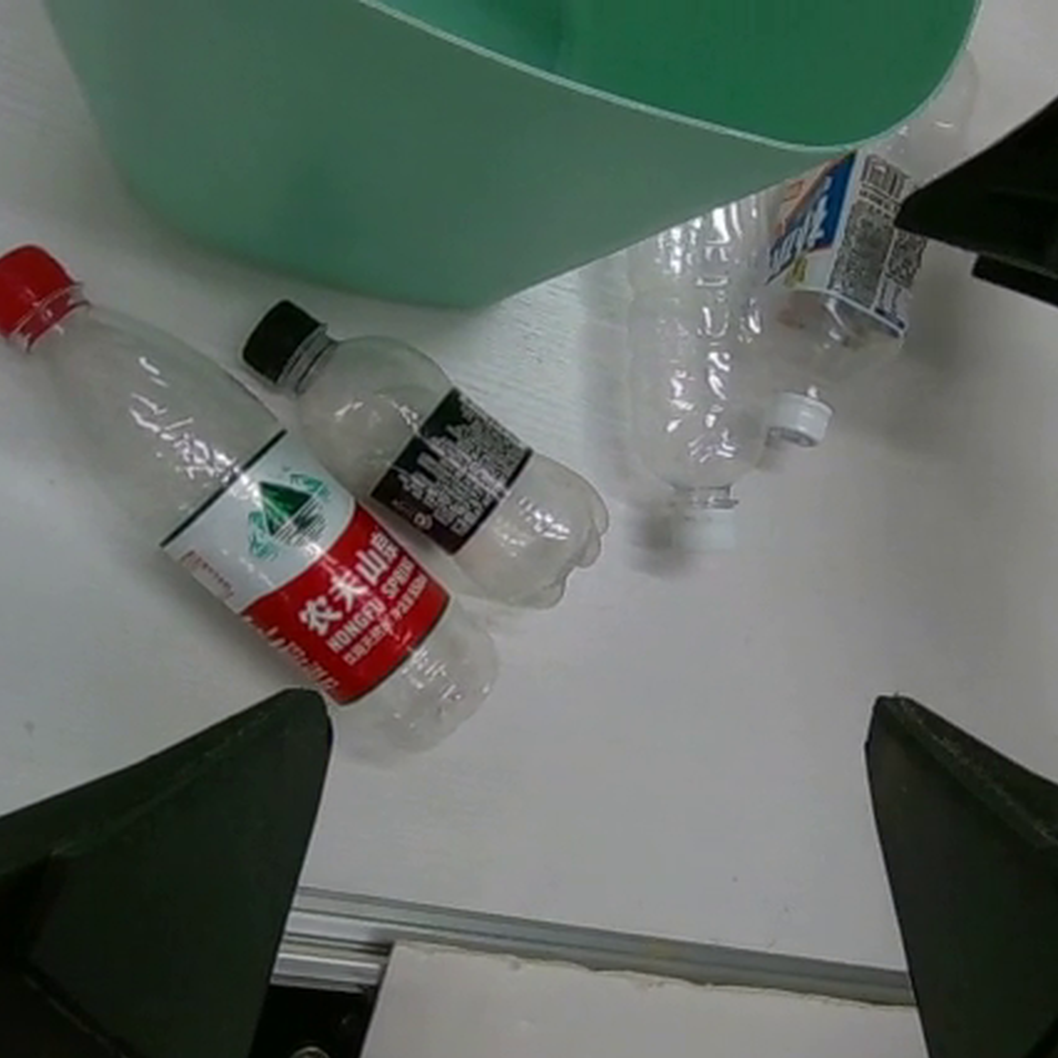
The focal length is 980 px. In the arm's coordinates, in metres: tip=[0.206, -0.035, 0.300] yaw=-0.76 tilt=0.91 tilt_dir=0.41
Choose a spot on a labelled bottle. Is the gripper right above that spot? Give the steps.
Labelled bottle: pixel (207, 473)
Going straight down, the gripper lands at: (340, 610)
Error right in the image ≈ -0.043 m
Error up in the image ≈ 0.050 m
Image right, in the arm's axes = (cos(yaw), sin(yaw)) = (cos(-0.76), sin(-0.76)) = (0.725, -0.689)
Image up, in the arm's axes = (-sin(yaw), cos(yaw)) = (0.689, 0.725)
Move = error right * image right + error up * image up = -0.043 * (0.725, -0.689) + 0.050 * (0.689, 0.725) = (0.003, 0.066) m
New position = tip + move = (0.206, -0.035) + (0.003, 0.066) = (0.209, 0.031) m
Distance to move = sqrt(0.003^2 + 0.066^2) = 0.066 m
Lined up (within 0.02 m)? 0.066 >= 0.02, so no
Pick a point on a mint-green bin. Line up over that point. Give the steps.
Mint-green bin: pixel (411, 150)
Going straight down, the gripper lands at: (340, 610)
Error right in the image ≈ -0.005 m (as if seen from straight overhead; perspective puts the point's pixel right of the landing spot)
Error up in the image ≈ 0.114 m
Image right, in the arm's axes = (cos(yaw), sin(yaw)) = (cos(-0.76), sin(-0.76)) = (0.725, -0.689)
Image up, in the arm's axes = (-sin(yaw), cos(yaw)) = (0.689, 0.725)
Move = error right * image right + error up * image up = -0.005 * (0.725, -0.689) + 0.114 * (0.689, 0.725) = (0.075, 0.086) m
New position = tip + move = (0.206, -0.035) + (0.075, 0.086) = (0.281, 0.051) m
Distance to move = sqrt(0.075^2 + 0.086^2) = 0.114 m
Already lined up (within 0.02 m)? 0.114 >= 0.02, so no
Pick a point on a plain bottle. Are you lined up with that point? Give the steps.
Plain bottle: pixel (699, 398)
Going straight down, the gripper lands at: (340, 610)
Error right in the image ≈ 0.181 m
Error up in the image ≈ 0.092 m
Image right, in the arm's axes = (cos(yaw), sin(yaw)) = (cos(-0.76), sin(-0.76)) = (0.725, -0.689)
Image up, in the arm's axes = (-sin(yaw), cos(yaw)) = (0.689, 0.725)
Move = error right * image right + error up * image up = 0.181 * (0.725, -0.689) + 0.092 * (0.689, 0.725) = (0.195, -0.058) m
New position = tip + move = (0.206, -0.035) + (0.195, -0.058) = (0.401, -0.093) m
Distance to move = sqrt(0.195^2 + (-0.058)^2) = 0.203 m
Lined up (within 0.02 m)? 0.203 >= 0.02, so no
